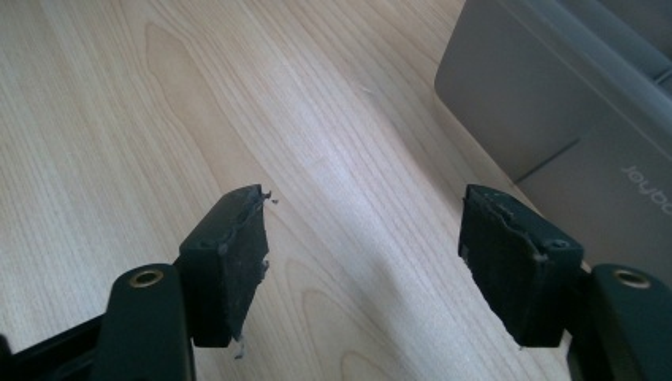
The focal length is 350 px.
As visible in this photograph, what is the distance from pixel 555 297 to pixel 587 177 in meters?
0.083

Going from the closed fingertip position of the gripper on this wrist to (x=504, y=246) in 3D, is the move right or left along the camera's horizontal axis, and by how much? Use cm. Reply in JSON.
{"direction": "right", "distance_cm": 3.0}

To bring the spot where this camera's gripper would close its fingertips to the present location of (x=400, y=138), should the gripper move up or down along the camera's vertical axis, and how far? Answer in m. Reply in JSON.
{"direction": "up", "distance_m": 0.033}

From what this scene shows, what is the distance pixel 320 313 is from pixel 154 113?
0.426ft

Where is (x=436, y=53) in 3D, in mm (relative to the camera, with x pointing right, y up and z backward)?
(58, 79, -198)

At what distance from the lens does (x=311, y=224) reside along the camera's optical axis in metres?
0.159

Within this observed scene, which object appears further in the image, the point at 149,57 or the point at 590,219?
the point at 149,57

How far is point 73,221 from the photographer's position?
0.509 feet

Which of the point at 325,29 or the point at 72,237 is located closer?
the point at 72,237

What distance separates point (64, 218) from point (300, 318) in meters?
0.117

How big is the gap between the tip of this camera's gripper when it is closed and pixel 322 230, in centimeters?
5.0

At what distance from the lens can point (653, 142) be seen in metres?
0.097

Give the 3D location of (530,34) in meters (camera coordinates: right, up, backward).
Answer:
(0.066, 0.052, -0.115)

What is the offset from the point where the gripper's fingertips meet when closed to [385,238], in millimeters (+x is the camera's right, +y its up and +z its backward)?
(14, -16, -46)

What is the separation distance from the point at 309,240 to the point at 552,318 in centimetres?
10.3

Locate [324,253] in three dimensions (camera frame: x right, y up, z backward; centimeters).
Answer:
(-0.5, -2.8, -15.5)

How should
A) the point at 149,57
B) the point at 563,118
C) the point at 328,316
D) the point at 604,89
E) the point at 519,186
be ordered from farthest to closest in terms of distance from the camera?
1. the point at 149,57
2. the point at 519,186
3. the point at 328,316
4. the point at 563,118
5. the point at 604,89

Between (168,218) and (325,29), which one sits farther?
(325,29)

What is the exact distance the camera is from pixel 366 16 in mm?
205

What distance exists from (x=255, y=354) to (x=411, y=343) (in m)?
0.064

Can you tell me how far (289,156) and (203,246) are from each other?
10.6 cm

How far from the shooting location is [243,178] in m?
0.166

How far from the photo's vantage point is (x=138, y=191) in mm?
162

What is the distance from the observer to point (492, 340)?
0.475 feet

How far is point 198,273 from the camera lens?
6.8cm

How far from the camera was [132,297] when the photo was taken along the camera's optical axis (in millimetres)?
61

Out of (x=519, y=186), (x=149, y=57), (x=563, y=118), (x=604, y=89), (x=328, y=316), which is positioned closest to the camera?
(x=604, y=89)
